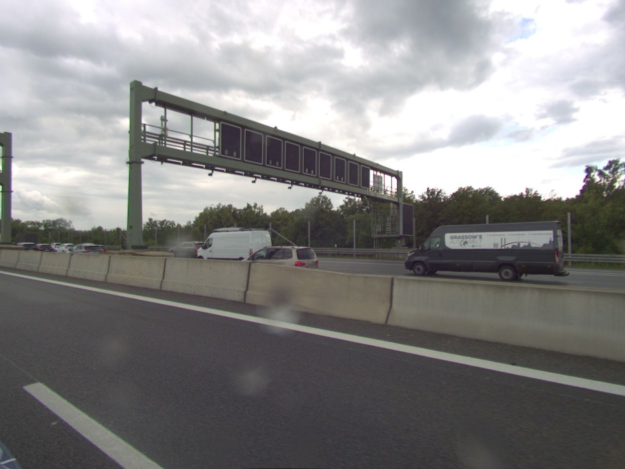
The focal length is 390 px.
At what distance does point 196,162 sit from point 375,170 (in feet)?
63.6

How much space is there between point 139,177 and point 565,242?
18472mm

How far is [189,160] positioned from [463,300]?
52.3ft

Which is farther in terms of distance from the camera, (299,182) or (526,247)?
(299,182)

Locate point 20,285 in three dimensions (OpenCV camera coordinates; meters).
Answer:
(-9.59, 1.63, 12.16)

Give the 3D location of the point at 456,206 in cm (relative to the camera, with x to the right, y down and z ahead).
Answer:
(2330, -437, 6541)

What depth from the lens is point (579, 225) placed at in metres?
56.4

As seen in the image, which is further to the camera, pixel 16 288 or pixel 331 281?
pixel 16 288

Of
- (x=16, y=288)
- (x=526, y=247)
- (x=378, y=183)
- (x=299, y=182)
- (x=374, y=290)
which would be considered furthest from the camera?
(x=378, y=183)

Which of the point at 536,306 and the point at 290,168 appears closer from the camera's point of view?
the point at 536,306

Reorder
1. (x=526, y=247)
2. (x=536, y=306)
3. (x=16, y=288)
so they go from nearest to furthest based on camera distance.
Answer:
(x=536, y=306) → (x=16, y=288) → (x=526, y=247)

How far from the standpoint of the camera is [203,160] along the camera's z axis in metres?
19.5

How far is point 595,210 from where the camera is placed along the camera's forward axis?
5726 cm

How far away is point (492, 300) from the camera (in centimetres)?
584

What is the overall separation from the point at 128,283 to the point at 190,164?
9.69m

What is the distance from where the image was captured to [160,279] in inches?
431

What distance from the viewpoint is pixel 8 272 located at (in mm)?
18059

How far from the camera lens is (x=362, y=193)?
32.2 metres

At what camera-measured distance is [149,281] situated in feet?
36.6

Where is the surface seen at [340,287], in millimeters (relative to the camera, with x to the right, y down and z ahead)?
(519, 976, 7383)

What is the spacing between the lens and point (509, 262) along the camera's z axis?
18.3 meters

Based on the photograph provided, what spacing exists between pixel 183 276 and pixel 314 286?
4.36 meters

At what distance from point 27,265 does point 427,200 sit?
2501 inches
